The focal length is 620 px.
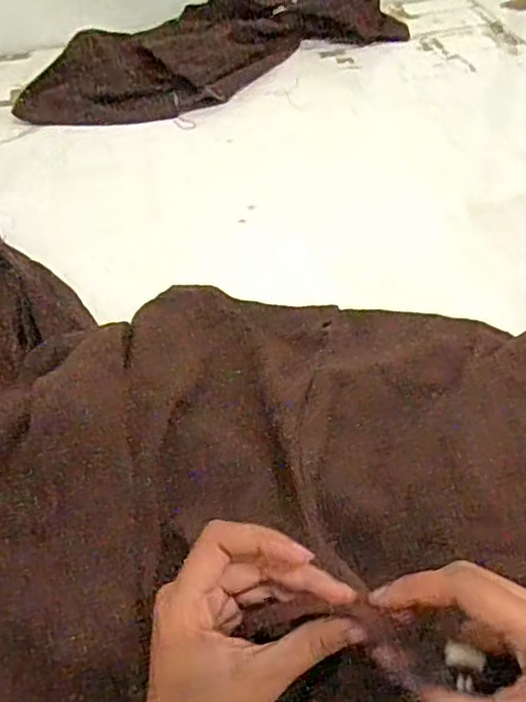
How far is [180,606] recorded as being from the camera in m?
0.28

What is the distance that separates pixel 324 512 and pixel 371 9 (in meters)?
0.90

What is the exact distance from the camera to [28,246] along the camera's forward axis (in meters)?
0.68

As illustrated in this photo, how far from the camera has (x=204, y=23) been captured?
0.98 metres

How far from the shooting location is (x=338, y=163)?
81.7 centimetres

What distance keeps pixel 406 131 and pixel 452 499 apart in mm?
613

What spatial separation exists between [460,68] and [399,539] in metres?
0.80

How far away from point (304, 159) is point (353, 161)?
0.06 meters

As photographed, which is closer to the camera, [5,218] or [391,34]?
[5,218]

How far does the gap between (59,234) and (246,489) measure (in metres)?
0.42

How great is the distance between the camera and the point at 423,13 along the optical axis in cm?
108.8

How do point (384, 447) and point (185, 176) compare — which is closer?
point (384, 447)

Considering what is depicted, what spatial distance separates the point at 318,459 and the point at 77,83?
0.73 m

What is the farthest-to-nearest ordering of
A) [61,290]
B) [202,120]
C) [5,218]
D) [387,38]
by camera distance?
1. [387,38]
2. [202,120]
3. [5,218]
4. [61,290]

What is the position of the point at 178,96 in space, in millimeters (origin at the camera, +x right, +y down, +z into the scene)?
(-119, -356, 922)

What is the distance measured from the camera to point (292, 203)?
748mm

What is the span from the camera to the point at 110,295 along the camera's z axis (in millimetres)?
641

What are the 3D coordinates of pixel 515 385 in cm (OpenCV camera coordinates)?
(18.2, 2.5, 44.2)

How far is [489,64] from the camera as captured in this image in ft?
3.12

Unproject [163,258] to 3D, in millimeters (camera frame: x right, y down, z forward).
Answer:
(-107, -97, 686)

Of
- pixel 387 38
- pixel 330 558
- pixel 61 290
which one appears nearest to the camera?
pixel 330 558

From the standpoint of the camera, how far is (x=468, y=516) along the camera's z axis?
1.300 ft

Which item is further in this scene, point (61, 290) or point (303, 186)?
point (303, 186)
